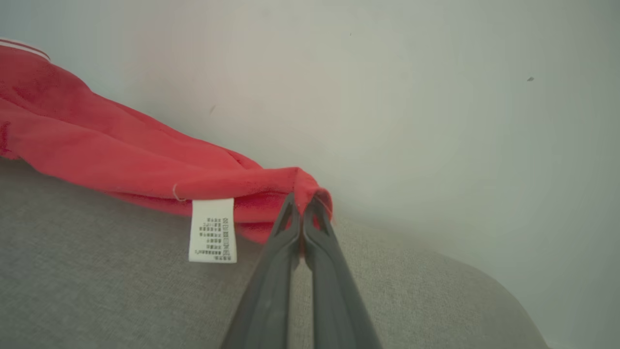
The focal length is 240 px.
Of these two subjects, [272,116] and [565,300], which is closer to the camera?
[272,116]

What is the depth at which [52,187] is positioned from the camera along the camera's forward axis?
6.86 inches

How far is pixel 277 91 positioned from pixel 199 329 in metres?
0.297

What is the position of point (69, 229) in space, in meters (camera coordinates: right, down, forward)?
(-0.164, 0.025, 0.155)

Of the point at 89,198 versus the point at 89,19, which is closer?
the point at 89,198

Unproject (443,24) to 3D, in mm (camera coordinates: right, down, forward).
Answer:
(150, -189, 261)

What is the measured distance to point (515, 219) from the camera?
380 millimetres

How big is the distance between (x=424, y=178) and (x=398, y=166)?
0.044m

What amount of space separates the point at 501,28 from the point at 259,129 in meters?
0.325

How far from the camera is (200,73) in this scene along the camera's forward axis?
0.337 m

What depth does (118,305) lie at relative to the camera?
0.435 ft

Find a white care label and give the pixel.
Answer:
[212, 230]

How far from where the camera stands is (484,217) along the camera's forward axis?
38.8cm

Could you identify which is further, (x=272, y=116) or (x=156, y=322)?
(x=272, y=116)

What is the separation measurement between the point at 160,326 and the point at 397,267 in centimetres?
20.3

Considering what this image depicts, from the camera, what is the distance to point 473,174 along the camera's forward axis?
0.351 meters

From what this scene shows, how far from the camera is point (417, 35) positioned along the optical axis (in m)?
0.271

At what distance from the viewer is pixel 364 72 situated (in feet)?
0.989

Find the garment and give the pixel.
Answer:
(120, 150)
